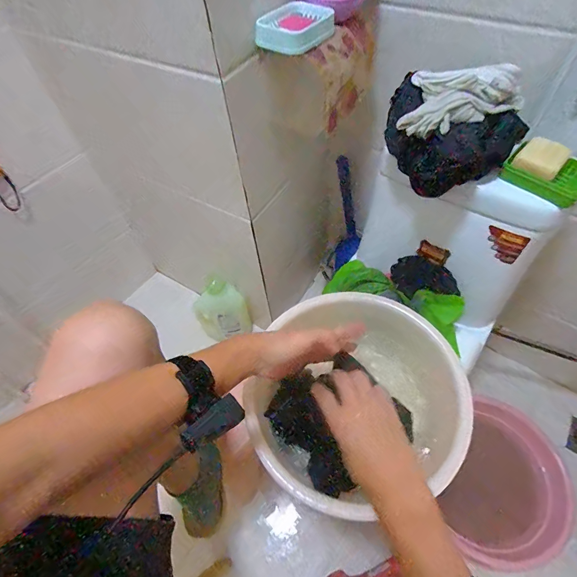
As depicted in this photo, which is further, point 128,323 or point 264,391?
point 264,391

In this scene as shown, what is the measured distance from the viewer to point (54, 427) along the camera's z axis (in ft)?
1.016

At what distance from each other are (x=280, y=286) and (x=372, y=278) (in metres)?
0.404

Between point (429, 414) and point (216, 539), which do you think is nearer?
point (429, 414)

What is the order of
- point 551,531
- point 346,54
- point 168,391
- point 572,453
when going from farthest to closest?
point 572,453
point 551,531
point 346,54
point 168,391

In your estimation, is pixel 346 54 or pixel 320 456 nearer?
pixel 320 456

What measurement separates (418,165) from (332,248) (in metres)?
0.486

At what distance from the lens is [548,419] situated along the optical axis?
114.8 cm

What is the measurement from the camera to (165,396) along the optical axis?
375 mm

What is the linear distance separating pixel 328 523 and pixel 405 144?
93.4 centimetres

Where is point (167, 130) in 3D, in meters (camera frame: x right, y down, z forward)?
(-0.207, -0.270, 0.596)

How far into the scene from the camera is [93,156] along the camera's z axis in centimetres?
53.1

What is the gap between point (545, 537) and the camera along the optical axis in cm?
81.8

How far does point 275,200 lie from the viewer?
783mm

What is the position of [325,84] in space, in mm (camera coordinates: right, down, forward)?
(61, -340, 579)

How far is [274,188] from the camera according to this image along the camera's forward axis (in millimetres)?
752

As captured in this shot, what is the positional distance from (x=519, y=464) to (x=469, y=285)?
540 mm

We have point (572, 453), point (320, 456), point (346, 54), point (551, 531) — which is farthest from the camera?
point (572, 453)

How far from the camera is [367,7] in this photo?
0.627 m

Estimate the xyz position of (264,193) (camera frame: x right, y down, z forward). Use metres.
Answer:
(-0.051, -0.205, 0.749)

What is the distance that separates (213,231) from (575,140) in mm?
689

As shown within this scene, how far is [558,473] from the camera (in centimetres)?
86.6

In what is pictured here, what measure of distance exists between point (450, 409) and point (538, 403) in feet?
2.861
